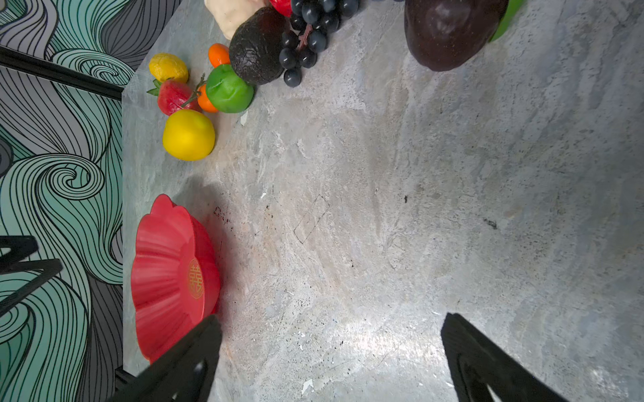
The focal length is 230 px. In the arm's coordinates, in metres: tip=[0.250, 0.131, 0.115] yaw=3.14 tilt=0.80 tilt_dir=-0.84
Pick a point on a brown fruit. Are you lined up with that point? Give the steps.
Brown fruit: at (449, 31)
Going straight down, the gripper lands at: (405, 275)
Offset right in the image ≈ 0.045 m
Offset up in the image ≈ 0.144 m
Image right, in the arm's axes = (cos(yaw), sin(yaw)) = (cos(3.14), sin(3.14)) = (-1.000, 0.002)
Image up, in the arm's axes = (-sin(yaw), cos(yaw)) = (-0.002, -1.000)
Move = offset right × image right + offset up × image up = 0.045 × (-1.000, 0.002) + 0.144 × (-0.002, -1.000) = (-0.045, -0.144) m
Target = tip + move = (0.250, 0.131) + (-0.045, -0.144) = (0.205, -0.013) m
Length of the move = √((-0.045)² + (-0.144)²) = 0.151 m
Lined up (within 0.02 m)? 0.151 ≥ 0.02, so no
